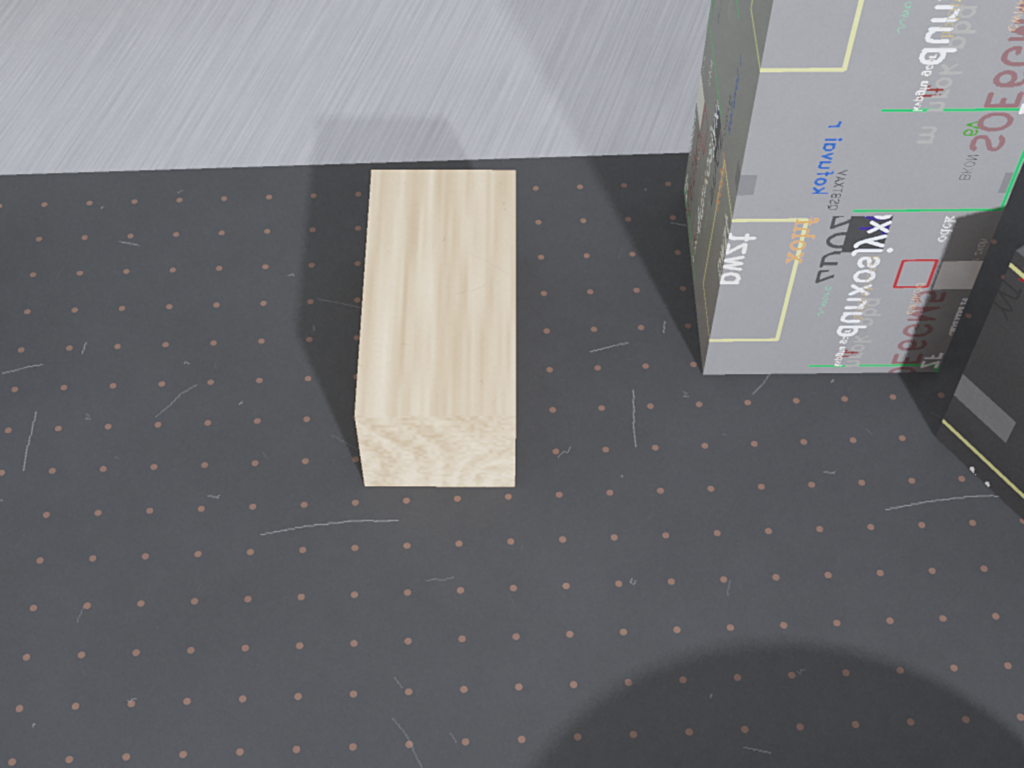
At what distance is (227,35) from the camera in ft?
1.79

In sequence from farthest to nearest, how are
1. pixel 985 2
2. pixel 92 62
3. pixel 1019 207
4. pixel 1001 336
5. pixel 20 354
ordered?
pixel 92 62, pixel 1019 207, pixel 20 354, pixel 1001 336, pixel 985 2

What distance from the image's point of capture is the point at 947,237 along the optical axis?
1.353ft

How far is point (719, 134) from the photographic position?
425 millimetres

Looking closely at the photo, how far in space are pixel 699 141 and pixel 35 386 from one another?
211mm

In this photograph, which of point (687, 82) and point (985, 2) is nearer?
point (985, 2)

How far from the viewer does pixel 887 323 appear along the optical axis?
44.4 centimetres

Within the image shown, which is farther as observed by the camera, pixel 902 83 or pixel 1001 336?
pixel 1001 336

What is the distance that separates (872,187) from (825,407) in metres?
0.09

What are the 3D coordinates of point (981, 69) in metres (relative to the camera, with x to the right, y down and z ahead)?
(0.110, -0.073, 0.362)

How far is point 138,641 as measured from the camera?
16.31 inches

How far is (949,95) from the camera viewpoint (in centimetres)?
36.9

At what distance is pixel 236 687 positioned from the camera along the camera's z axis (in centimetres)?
40.7

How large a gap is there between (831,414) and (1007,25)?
0.14 meters

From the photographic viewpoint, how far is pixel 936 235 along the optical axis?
0.41m

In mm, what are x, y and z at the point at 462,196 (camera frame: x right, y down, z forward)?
(-15, -55, 455)

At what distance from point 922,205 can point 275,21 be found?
0.836 feet

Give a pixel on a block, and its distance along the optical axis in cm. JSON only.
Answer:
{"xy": [438, 330], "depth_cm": 42.7}
